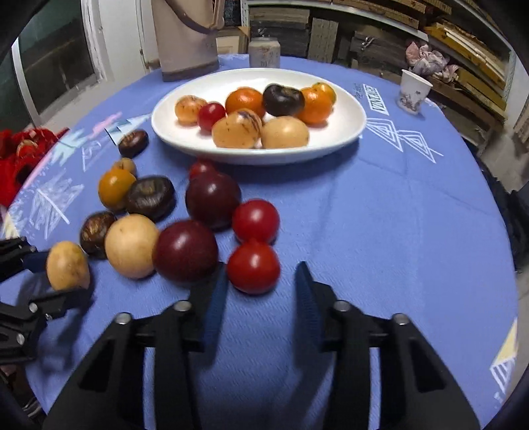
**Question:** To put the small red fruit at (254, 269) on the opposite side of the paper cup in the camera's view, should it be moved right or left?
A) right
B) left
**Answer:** A) right

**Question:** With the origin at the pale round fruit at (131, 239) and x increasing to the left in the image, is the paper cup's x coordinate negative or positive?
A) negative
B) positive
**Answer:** A) negative

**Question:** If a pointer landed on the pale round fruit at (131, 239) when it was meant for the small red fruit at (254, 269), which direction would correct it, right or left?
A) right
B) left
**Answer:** A) right

